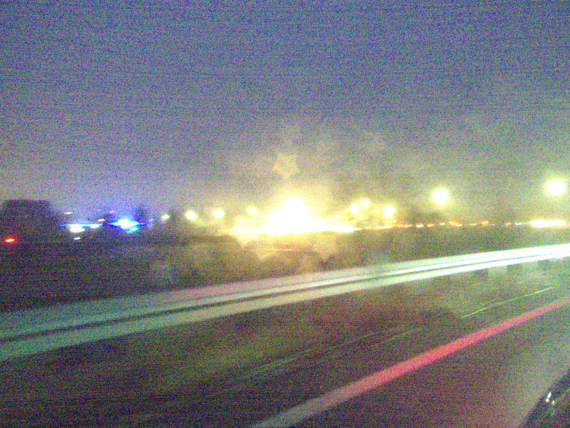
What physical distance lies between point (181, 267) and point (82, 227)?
3492 cm

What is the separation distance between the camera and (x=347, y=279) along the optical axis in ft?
132

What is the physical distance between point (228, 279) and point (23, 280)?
22.5 meters

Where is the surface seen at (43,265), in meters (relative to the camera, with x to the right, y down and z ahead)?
(-34.78, 7.11, 50.35)

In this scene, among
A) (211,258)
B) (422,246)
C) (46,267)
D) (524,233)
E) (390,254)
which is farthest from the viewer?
(524,233)

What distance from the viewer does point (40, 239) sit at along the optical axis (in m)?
68.3

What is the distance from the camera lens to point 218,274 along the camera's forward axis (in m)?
41.9

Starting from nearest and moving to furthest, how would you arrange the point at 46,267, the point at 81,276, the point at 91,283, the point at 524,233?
the point at 91,283
the point at 81,276
the point at 46,267
the point at 524,233

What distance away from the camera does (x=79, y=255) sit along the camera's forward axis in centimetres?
6742

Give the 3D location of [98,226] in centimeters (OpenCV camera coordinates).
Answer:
(-3866, 243, 7280)

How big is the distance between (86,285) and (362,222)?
54.3 metres

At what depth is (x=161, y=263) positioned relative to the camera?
178ft

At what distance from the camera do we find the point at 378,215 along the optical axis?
244ft

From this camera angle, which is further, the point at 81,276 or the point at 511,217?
the point at 511,217

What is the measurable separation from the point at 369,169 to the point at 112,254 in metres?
55.4

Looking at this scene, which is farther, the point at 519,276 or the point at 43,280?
the point at 43,280

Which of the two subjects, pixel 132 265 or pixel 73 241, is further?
pixel 73 241

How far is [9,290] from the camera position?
3173 cm

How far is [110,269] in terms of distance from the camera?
152 feet

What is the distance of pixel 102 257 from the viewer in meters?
62.8

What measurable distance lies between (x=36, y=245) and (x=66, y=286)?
43700 mm

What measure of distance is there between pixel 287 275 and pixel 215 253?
32.6 m

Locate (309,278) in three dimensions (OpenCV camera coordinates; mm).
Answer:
(2711, 6948, 39820)
